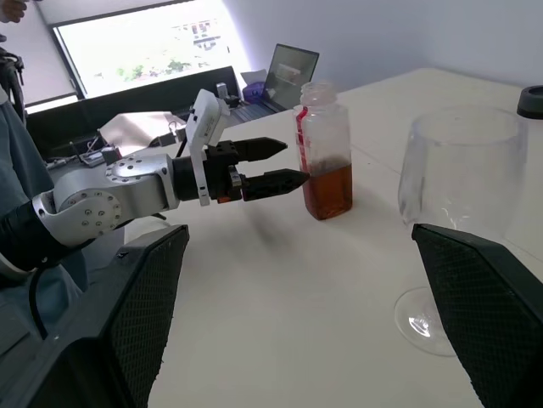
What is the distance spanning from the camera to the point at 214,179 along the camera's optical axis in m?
0.34

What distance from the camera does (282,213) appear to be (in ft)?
1.42

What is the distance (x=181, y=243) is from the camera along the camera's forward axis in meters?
0.10

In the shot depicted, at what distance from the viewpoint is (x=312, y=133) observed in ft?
1.13

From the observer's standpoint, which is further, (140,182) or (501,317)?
(140,182)

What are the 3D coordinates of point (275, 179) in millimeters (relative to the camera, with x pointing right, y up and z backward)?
(12, 25, -342)

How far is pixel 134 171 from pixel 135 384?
28.5 cm

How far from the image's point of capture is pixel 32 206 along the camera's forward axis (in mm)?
307

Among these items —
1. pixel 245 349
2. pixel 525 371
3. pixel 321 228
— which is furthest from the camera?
pixel 321 228

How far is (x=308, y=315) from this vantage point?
0.993 feet

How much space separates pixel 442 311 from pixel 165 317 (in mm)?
72

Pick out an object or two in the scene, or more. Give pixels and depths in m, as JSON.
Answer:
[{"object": "laptop", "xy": [293, 72], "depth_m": 1.163}]

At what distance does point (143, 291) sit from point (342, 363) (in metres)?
0.24

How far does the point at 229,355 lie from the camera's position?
282mm

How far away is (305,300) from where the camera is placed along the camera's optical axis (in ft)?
1.04

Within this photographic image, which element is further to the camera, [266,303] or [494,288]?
[266,303]

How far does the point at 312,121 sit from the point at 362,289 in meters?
0.17

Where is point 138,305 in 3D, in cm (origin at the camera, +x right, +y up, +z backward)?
(-2.5, -2.0, -6.7)
